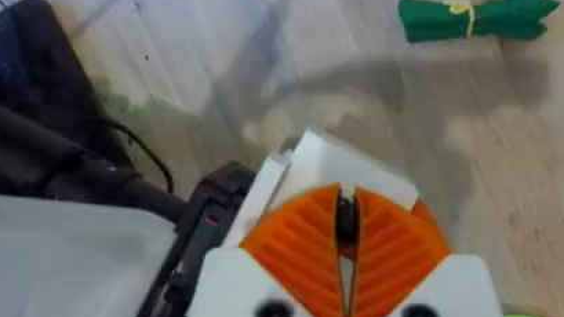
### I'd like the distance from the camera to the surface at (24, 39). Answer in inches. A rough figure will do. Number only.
15

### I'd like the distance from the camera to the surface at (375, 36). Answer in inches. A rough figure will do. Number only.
14

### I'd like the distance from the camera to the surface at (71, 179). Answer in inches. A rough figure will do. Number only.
8

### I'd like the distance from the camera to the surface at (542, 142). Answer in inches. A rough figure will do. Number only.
13

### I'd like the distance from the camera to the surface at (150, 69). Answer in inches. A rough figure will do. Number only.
15

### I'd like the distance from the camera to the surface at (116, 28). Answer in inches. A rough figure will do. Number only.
15

